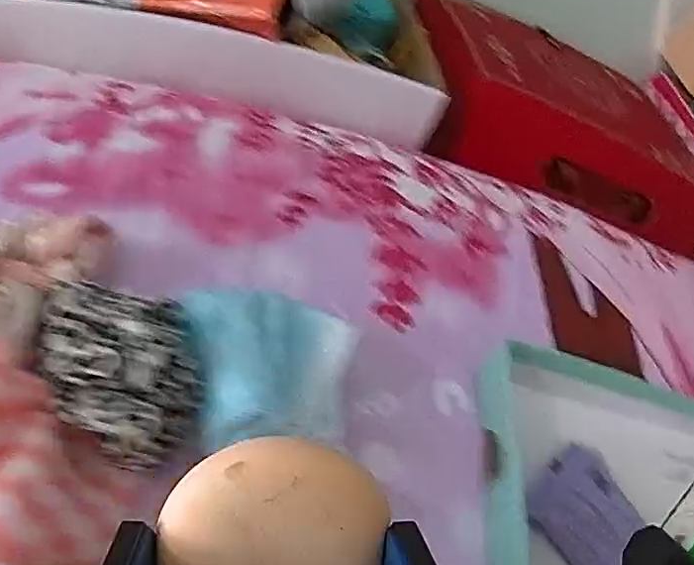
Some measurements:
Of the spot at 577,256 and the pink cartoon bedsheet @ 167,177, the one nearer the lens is the pink cartoon bedsheet @ 167,177.
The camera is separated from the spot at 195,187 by 0.330 m.
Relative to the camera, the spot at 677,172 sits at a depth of 0.573 m.
